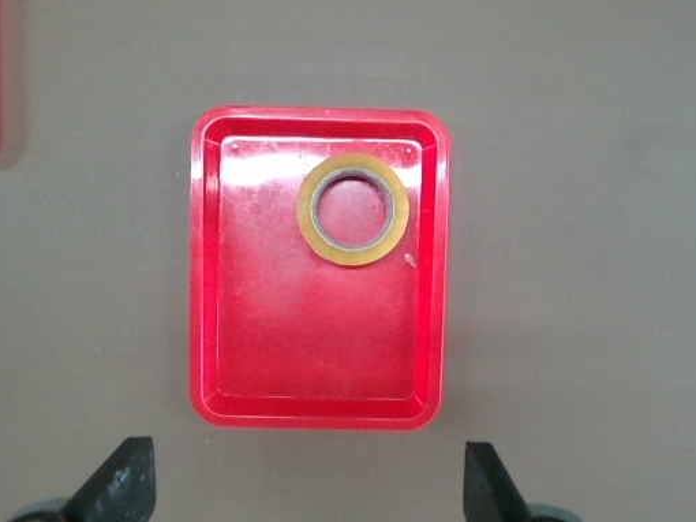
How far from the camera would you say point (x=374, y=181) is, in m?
0.533 m.
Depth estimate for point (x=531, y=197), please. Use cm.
57.7 cm.
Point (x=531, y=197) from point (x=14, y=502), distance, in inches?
26.4 in.
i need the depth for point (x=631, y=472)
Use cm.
59.5 cm.
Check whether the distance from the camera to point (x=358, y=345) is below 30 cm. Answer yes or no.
No.
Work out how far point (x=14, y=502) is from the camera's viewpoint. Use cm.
58.9 cm.
